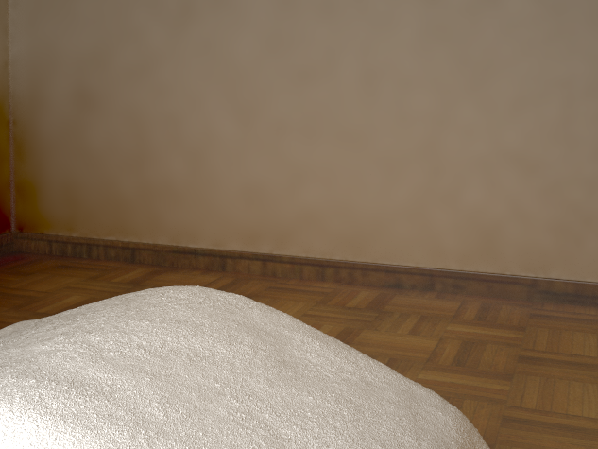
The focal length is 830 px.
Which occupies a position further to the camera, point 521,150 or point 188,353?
point 521,150

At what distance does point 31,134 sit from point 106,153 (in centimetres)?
43

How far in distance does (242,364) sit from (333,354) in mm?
190

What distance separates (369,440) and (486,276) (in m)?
2.42

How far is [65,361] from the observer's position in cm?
102

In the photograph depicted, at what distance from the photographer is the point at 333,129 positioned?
353 cm

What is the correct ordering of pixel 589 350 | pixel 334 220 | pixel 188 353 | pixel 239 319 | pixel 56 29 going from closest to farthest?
1. pixel 188 353
2. pixel 239 319
3. pixel 589 350
4. pixel 334 220
5. pixel 56 29

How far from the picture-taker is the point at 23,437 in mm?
867

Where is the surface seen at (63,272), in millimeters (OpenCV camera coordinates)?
(-1051, 215, 3705)

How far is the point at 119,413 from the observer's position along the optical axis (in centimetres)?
93

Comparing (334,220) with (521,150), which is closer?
(521,150)

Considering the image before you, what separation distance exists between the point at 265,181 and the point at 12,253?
138 cm

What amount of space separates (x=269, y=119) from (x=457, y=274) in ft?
3.36

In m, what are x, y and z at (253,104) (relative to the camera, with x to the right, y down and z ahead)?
(-0.20, -0.53, 3.62)

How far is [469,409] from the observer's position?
2.26 meters

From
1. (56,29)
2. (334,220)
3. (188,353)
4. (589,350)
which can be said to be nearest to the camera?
(188,353)

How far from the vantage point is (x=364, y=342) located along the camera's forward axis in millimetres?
2803

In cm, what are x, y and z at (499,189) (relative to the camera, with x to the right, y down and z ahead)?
(79, -14, 335)

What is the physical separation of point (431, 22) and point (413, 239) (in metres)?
0.89

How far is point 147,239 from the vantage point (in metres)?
3.90

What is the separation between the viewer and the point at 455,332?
2.94 metres

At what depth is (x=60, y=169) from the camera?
400 cm

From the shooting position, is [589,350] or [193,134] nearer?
[589,350]
